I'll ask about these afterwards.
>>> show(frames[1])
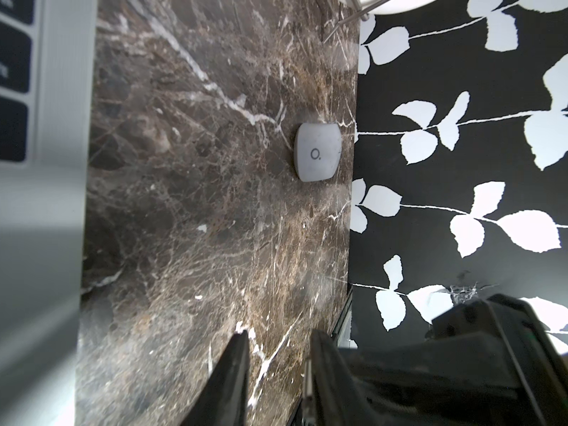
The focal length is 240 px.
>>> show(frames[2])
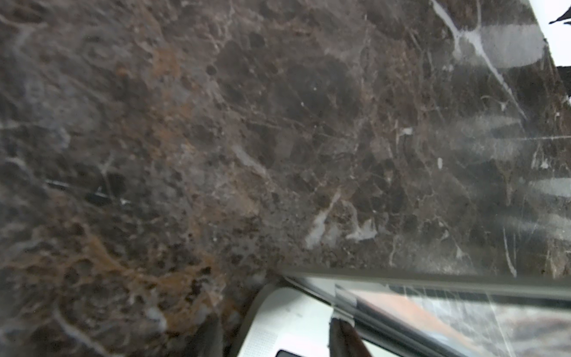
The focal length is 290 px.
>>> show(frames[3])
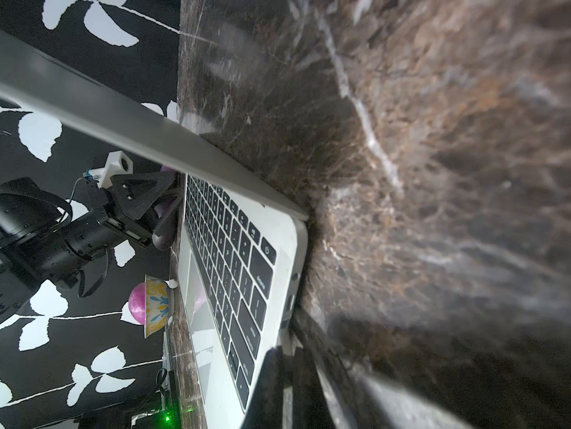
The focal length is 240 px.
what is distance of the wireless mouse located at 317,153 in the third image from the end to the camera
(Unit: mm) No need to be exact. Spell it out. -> two hundred fifty-six millimetres
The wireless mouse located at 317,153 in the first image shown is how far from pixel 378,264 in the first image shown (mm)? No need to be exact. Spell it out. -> four hundred ninety-one millimetres
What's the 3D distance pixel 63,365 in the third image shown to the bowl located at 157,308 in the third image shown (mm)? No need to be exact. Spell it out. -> three hundred eighty-three millimetres
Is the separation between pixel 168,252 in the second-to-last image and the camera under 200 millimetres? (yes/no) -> yes
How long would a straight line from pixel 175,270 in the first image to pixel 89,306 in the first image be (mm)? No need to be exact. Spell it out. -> forty-two millimetres
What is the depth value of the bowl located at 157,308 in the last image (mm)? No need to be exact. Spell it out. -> four hundred sixty-eight millimetres
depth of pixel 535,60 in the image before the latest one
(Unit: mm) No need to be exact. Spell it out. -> two hundred sixty-nine millimetres
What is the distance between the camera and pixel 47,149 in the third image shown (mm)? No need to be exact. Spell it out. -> four hundred ninety-three millimetres
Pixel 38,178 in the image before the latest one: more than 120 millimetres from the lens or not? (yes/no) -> no
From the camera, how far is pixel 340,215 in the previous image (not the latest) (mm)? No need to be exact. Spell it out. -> one hundred thirty-one millimetres
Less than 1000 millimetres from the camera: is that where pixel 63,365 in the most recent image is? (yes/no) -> yes
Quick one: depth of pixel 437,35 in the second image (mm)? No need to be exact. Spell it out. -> one hundred seventy-two millimetres
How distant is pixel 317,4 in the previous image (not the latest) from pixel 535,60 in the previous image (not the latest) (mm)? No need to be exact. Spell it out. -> two hundred sixty-four millimetres
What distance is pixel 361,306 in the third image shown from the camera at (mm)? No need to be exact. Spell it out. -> eighty millimetres
